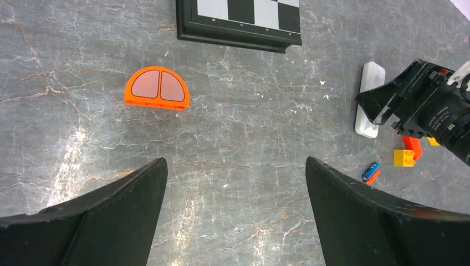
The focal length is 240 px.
Distance of the orange block at pixel (156,87) from the lens? -> 24.0 cm
Distance of the yellow block at pixel (403,155) from the lens? -> 44.9 cm
The orange block at pixel (156,87) — left of the gripper or not? (yes/no) -> Yes
Am I to the right of the yellow block at pixel (403,155), meaning I should slide left? (yes/no) -> No
